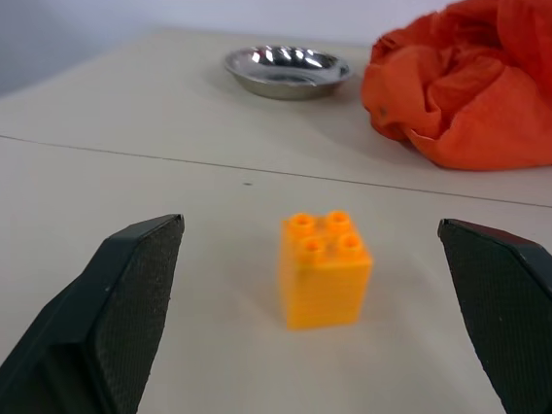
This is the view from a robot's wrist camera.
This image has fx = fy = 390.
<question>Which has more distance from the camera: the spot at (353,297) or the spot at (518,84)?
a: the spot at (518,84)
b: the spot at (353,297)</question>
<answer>a</answer>
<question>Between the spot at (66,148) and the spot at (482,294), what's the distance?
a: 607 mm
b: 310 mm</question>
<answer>b</answer>
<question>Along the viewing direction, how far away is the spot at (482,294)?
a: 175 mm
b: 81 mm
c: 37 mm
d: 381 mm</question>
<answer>b</answer>
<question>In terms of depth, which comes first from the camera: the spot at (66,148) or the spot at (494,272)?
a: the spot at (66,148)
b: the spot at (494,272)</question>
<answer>b</answer>
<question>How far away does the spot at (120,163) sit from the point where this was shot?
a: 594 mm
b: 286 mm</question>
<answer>b</answer>
